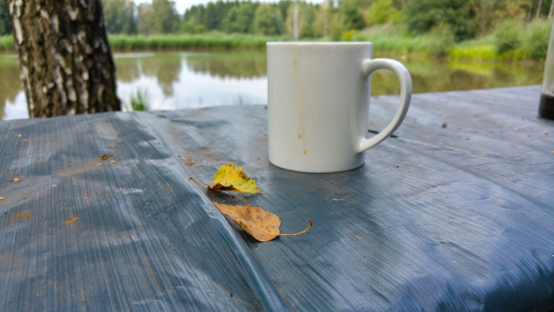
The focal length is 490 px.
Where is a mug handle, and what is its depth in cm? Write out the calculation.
Position in the image: (404, 98)
Edges: (381, 142), (394, 60)
Apparent span = sqrt((394 - 381)^2 + (142 - 60)^2) = 83 px
Physical span: about 6.0 cm
Depth = focal length * physical span / apparent span = 490 * 6.0 / 83 = 35.4 cm
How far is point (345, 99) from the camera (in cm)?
36.6
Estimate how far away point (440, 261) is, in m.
0.259
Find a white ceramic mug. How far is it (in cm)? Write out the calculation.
Position in the image: (325, 104)
Edges: (281, 167), (367, 43)
Apparent span = sqrt((367 - 281)^2 + (167 - 43)^2) = 151 px
Physical span: about 11.4 cm
Depth = focal length * physical span / apparent span = 490 * 11.4 / 151 = 37.0 cm
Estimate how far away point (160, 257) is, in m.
0.263
